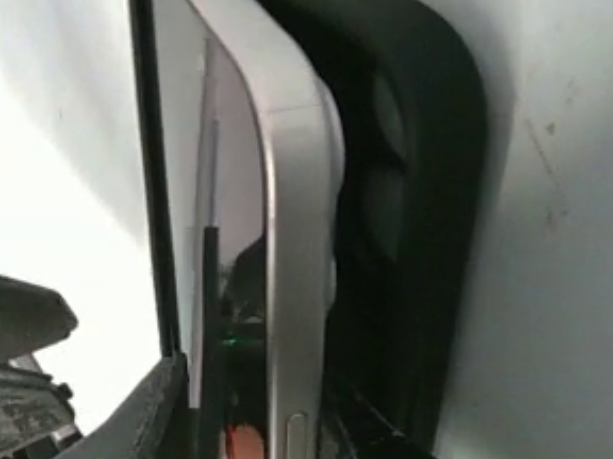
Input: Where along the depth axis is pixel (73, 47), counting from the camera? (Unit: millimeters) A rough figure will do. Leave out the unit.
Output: 208
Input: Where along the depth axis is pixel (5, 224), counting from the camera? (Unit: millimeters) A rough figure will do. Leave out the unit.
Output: 339
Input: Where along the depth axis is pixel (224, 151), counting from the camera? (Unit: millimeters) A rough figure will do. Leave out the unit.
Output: 119
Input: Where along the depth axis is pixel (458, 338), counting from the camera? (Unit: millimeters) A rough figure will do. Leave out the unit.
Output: 121
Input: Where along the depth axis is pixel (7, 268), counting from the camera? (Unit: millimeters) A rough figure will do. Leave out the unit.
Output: 367
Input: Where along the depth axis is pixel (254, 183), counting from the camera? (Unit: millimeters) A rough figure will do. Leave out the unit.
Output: 107
